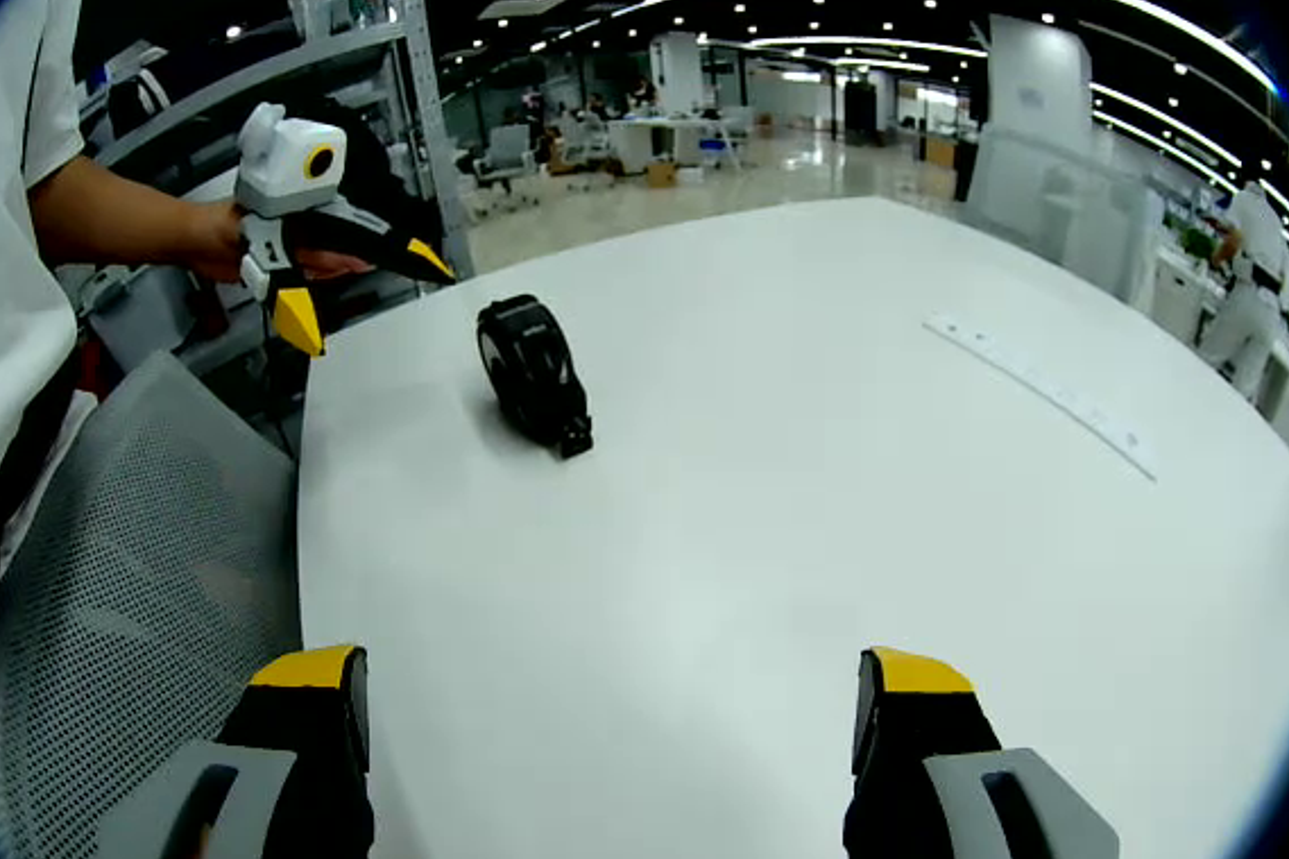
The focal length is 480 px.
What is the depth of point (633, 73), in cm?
494.1
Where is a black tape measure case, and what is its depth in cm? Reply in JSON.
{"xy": [519, 336], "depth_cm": 29.1}
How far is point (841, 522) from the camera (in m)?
0.242
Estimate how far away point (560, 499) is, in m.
0.274
